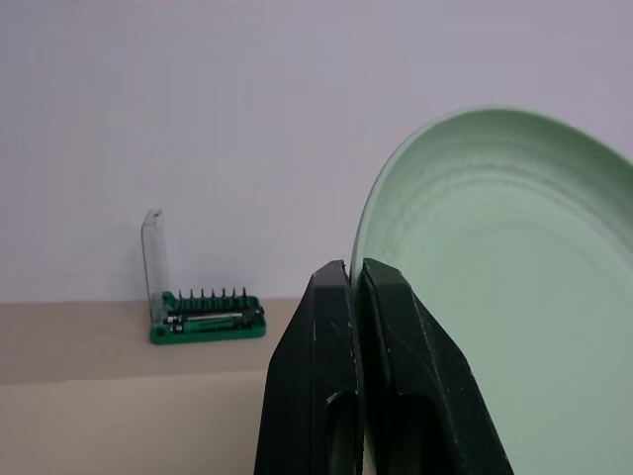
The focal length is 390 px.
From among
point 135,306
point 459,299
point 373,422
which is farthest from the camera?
point 135,306

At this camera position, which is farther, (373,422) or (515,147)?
(515,147)

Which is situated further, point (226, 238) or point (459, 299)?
point (226, 238)

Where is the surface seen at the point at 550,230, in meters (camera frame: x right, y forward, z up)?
(0.099, 0.163, 0.004)

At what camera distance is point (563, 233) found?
16.6cm

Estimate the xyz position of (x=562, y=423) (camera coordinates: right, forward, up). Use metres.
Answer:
(0.078, 0.122, -0.058)

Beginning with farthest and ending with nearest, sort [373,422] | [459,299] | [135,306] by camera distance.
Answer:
1. [135,306]
2. [459,299]
3. [373,422]

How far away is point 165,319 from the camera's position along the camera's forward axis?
52.3 cm

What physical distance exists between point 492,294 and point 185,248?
52.2 centimetres

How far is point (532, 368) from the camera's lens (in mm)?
127

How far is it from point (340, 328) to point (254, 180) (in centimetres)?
53.1

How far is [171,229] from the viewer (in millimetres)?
576

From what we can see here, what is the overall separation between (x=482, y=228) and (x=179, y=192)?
1.614 ft

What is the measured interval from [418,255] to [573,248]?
0.082 metres

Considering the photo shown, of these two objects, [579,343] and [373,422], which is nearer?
[373,422]

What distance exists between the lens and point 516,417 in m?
0.117

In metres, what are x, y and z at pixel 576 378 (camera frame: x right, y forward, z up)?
(0.089, 0.132, -0.048)

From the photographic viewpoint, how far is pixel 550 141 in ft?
0.539

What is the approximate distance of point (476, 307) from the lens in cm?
13.2

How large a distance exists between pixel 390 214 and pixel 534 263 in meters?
0.069

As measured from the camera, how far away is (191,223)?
579 millimetres

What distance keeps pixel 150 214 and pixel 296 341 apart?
0.528 metres

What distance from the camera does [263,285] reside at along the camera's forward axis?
0.637 meters
